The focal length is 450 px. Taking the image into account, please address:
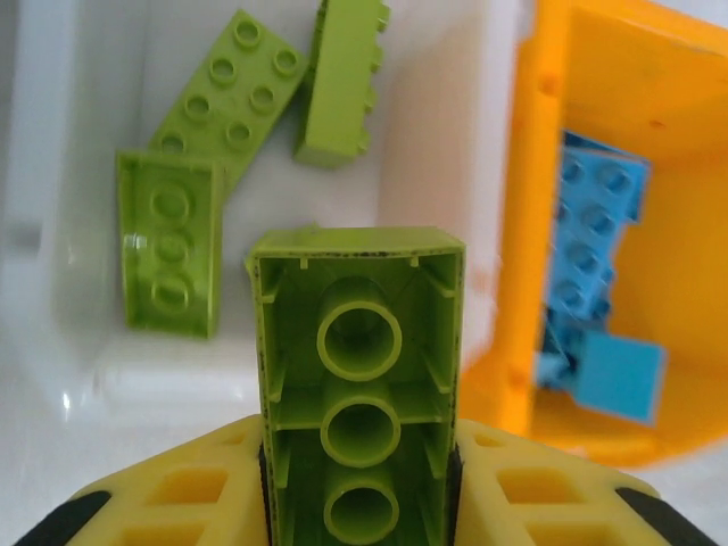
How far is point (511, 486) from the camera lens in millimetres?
70

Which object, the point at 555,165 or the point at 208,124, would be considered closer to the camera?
the point at 555,165

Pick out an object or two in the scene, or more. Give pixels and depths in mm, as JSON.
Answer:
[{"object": "lime green brick", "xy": [358, 387], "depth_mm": 73}, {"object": "white bin", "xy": [438, 137], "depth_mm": 142}, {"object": "orange-yellow bin", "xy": [518, 228], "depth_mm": 130}]

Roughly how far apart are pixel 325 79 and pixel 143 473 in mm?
133

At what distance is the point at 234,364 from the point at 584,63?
0.175m

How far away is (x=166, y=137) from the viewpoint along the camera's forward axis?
150 mm

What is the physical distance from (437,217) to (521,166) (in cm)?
2.9

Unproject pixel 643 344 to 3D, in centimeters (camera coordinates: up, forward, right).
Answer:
(-2.8, 17.9, 11.6)

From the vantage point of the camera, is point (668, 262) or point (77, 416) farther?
point (668, 262)

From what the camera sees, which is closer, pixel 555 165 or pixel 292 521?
pixel 292 521

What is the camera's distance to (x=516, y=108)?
0.133m

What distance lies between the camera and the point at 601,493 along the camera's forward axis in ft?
0.198

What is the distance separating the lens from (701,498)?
26.8 centimetres

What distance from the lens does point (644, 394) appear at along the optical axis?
0.584 feet

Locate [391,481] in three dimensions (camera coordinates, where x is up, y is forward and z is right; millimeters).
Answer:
(-36, 76, 6)

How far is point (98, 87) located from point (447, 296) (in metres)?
0.112

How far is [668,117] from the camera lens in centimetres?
18.9

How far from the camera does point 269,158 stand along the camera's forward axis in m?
0.181
